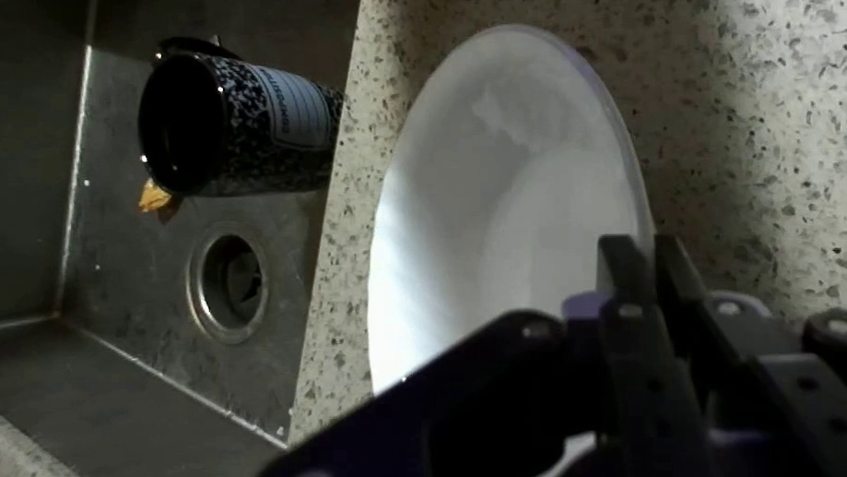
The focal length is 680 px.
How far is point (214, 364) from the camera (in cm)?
62.0
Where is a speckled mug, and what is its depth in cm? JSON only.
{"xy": [252, 135], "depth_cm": 39.1}
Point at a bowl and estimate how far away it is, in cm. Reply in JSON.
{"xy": [501, 195], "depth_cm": 24.0}
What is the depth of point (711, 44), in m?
0.250
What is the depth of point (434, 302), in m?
0.253
